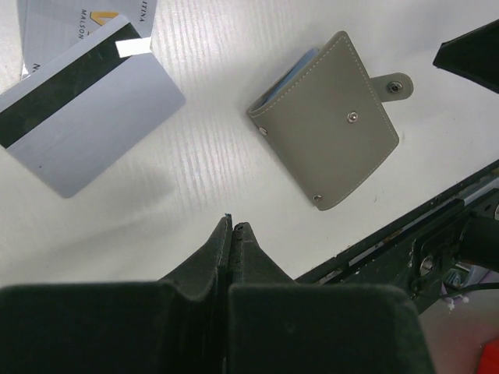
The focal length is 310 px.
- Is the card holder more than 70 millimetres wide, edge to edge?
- yes
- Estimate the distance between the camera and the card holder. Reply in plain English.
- From where the picture was taken, the card holder is about 209 millimetres away.
